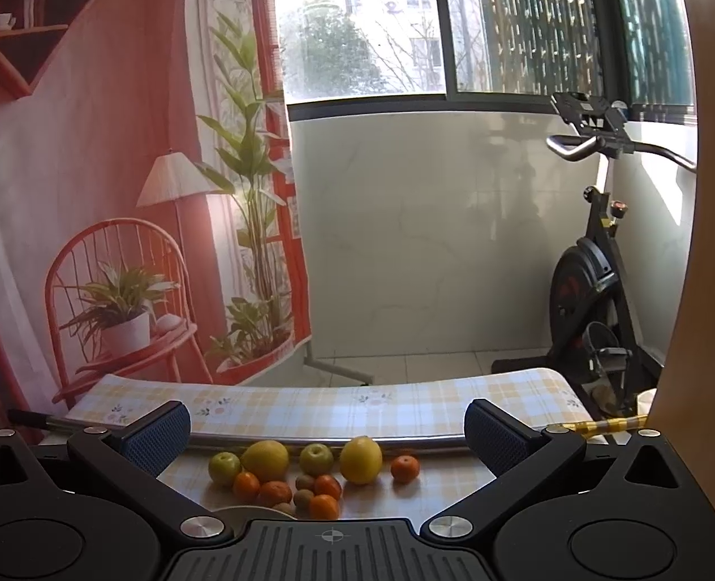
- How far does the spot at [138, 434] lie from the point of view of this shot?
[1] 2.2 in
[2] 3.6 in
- 2
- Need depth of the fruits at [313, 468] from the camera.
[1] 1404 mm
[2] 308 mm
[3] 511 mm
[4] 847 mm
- 3
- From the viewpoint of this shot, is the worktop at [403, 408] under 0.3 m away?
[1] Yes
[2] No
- 2
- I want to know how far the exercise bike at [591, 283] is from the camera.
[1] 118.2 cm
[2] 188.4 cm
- 1
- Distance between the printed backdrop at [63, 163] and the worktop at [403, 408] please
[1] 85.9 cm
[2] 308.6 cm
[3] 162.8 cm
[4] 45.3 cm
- 1
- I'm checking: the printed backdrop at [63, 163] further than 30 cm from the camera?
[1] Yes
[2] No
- 1
